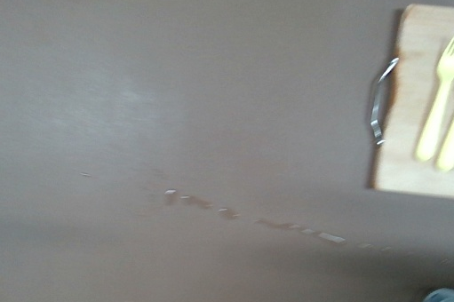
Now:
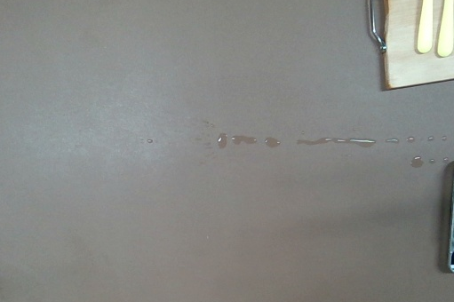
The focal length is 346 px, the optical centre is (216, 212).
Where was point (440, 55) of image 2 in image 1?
[439, 168]
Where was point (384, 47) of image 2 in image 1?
[380, 141]
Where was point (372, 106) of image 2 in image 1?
[352, 202]
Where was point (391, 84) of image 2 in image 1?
[378, 185]
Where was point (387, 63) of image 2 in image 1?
[379, 160]
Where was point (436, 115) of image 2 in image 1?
[420, 230]
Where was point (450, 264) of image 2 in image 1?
out of view
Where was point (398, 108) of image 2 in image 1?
[380, 212]
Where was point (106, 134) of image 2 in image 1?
[35, 153]
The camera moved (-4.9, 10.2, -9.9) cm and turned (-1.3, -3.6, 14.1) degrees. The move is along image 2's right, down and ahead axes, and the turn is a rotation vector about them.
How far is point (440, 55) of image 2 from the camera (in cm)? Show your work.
In image 1: (439, 168)
Lens distortion: small
Corrected for the turn = (439, 168) rotated by (1.3, 3.6, -14.1) degrees = (453, 100)
Parallax in y = 100 - 55 = 45 px
Pixels from centre = 100 - 212 = -112 px
Depth = (focal length * move down - pixels from centre * move ahead) / parallax = (346 * 10.2 - (-112) * (-9.9)) / 45 = (3529.2 - 1108.8) / 45 = 2420.4 / 45 = 53.8 cm
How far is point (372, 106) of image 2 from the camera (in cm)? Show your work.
In image 1: (352, 202)
Lens distortion: small
Corrected for the turn = (352, 202) rotated by (1.3, 3.6, -14.1) degrees = (370, 157)
Parallax in y = 157 - 106 = 51 px
Pixels from centre = 157 - 212 = -55 px
Depth = (focal length * move down - pixels from centre * move ahead) / parallax = (346 * 10.2 - (-55) * (-9.9)) / 51 = (3529.2 - 544.5) / 51 = 2984.7 / 51 = 58.5 cm
